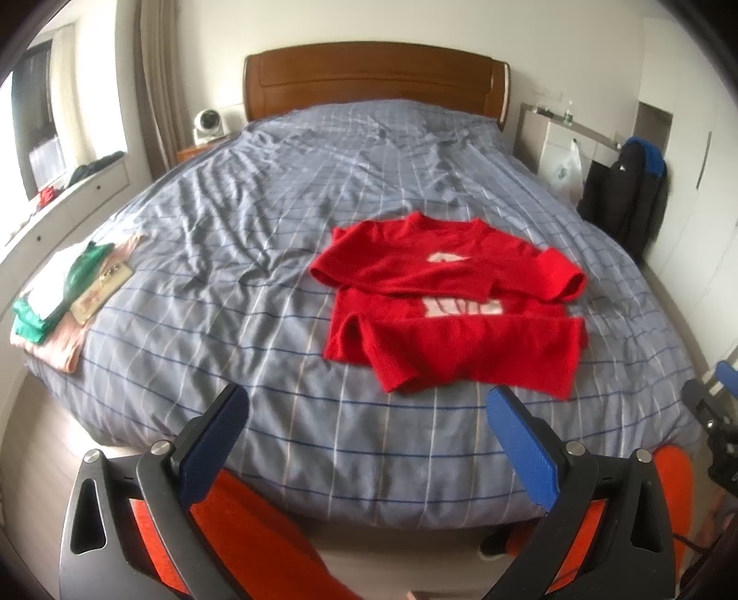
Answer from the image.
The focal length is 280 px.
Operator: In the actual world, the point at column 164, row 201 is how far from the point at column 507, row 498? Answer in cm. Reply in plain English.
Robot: Between the point at column 164, row 201 and the point at column 507, row 498, the distance is 93.3 centimetres.
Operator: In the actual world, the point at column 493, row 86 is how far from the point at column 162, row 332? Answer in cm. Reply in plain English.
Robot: Between the point at column 493, row 86 and the point at column 162, row 332, the distance is 205.5 centimetres.
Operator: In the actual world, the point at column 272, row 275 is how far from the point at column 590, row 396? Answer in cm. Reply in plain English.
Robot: Between the point at column 272, row 275 and the point at column 590, row 396, the distance is 47.8 centimetres.
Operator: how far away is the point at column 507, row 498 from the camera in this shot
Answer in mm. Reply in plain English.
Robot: From where the picture was taken, the point at column 507, row 498 is about 222 millimetres away.
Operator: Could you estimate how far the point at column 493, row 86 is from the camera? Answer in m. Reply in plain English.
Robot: Along the camera's viewing axis, the point at column 493, row 86 is 1.279 metres out.
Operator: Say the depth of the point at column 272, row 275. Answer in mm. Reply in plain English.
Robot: The depth of the point at column 272, row 275 is 404 millimetres.
